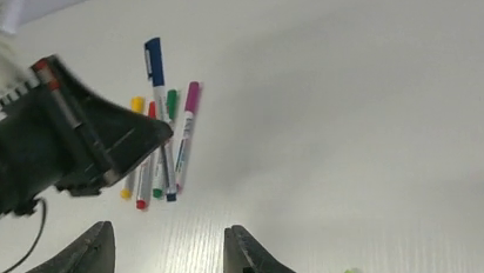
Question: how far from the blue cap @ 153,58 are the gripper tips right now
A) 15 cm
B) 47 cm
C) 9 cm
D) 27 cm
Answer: D

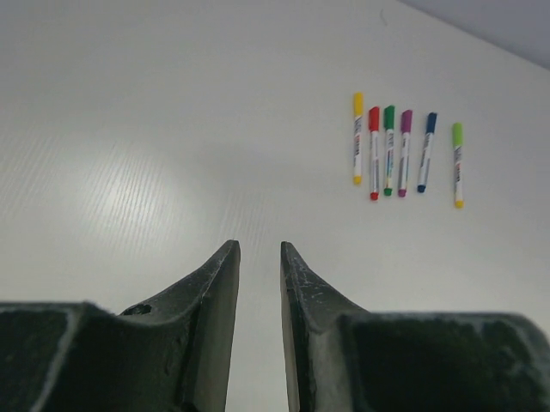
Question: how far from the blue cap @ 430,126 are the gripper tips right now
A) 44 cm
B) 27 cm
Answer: A

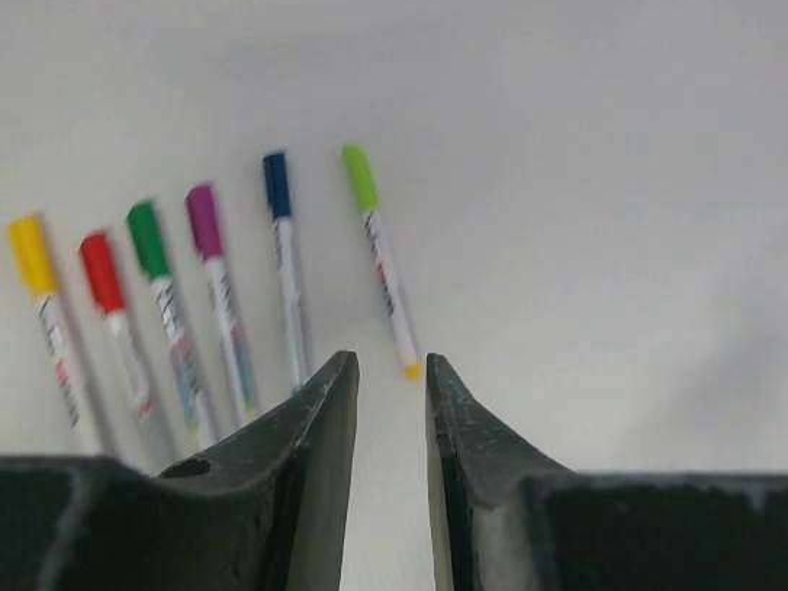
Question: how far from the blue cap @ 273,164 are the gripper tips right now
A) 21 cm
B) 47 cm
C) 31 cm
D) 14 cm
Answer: A

